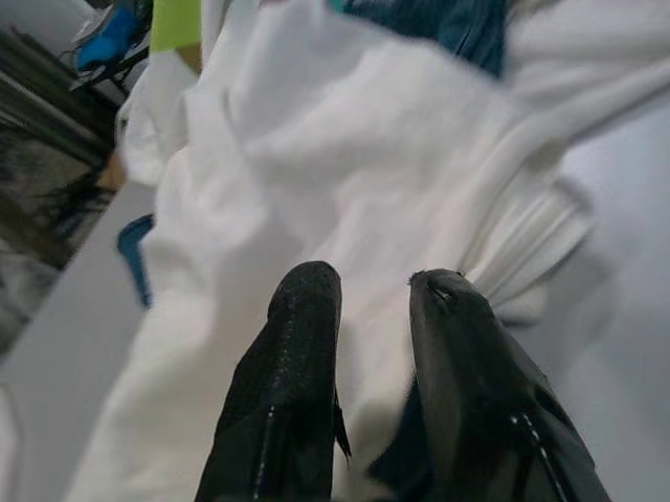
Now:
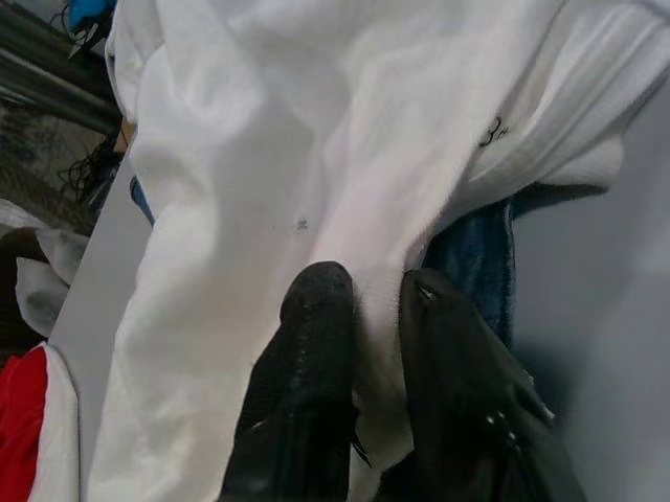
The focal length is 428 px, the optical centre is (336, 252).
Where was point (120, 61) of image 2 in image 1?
[132, 128]
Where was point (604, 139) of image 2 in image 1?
[533, 287]
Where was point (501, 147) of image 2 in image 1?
hidden
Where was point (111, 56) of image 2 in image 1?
[123, 120]
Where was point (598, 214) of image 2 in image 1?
[524, 346]
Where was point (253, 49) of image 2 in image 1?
[266, 171]
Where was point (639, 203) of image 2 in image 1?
[554, 342]
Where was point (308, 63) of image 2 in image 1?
[309, 189]
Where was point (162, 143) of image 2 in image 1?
[178, 239]
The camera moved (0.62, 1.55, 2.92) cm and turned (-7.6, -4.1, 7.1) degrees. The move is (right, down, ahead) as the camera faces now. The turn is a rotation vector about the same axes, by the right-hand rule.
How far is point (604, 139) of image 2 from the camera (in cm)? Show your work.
Match in image 1: (533, 287)
Lens distortion: small
Without the rotation = (533, 287) rotated by (7.6, 4.1, -7.1) degrees = (571, 203)
Shift in y = 203 − 139 = 64 px
Pixels from centre = 203 − 252 = -49 px
Depth = (focal length × move down − pixels from centre × move ahead) / shift = (428 × 1.55 − (-49) × 2.92) / 64 = (663.4 − (-143.08)) / 64 = 806.48 / 64 = 12.6 cm
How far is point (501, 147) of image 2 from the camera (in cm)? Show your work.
Match in image 1: hidden, so can't triangulate
Depth by eye ≈ 11.4 cm
